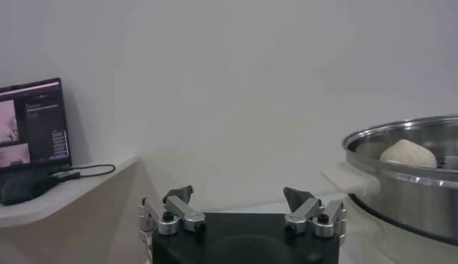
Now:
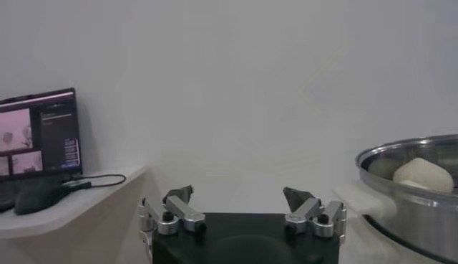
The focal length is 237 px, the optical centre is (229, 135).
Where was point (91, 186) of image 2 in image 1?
[80, 176]
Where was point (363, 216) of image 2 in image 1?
[349, 195]
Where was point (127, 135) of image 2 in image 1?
[117, 126]
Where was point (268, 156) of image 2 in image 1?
[259, 144]
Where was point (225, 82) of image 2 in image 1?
[215, 70]
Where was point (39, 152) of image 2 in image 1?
[26, 144]
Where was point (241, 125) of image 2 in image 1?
[231, 113]
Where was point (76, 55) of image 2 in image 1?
[61, 44]
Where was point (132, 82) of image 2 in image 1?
[120, 71]
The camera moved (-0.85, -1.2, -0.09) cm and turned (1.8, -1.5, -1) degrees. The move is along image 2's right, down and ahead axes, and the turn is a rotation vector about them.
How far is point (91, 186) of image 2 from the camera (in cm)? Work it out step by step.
Match in image 1: (80, 176)
Lens distortion: small
With the camera's turn undone = (80, 176) rotated by (-1.8, 1.5, 1) degrees = (87, 180)
Disparity in y = 180 − 186 = -6 px, too small to triangulate
Depth ≈ 50.8 cm
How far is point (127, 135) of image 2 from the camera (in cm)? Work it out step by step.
Match in image 1: (117, 126)
Lens distortion: small
With the camera's turn undone = (117, 126) rotated by (-1.8, 1.5, 1) degrees = (125, 132)
Disparity in y = 132 − 135 = -3 px, too small to triangulate
Depth ≈ 67.8 cm
